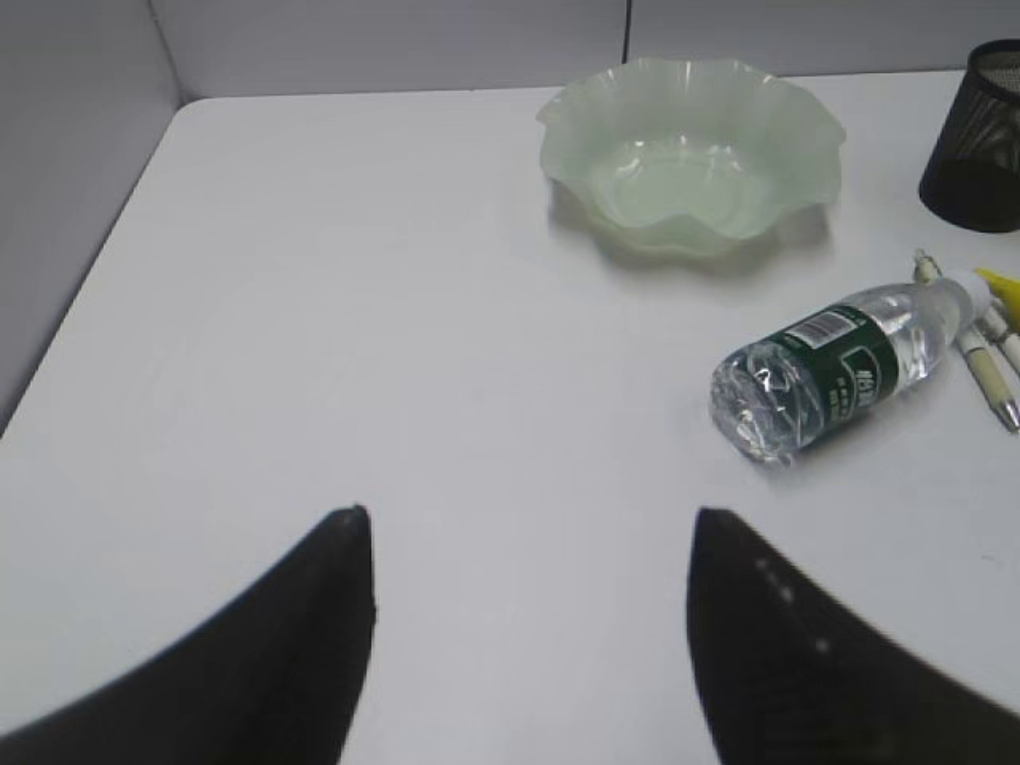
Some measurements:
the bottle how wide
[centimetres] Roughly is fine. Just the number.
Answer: 6
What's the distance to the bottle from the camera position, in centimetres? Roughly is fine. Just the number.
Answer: 39
